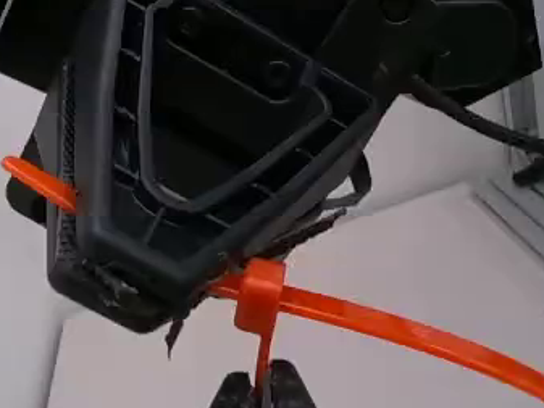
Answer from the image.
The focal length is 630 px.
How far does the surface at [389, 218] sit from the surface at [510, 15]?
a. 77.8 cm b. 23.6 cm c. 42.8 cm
a
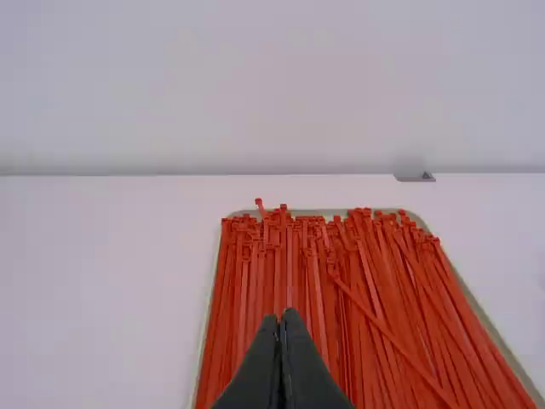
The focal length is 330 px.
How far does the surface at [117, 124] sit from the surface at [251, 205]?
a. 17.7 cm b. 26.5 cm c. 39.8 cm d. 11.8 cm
b
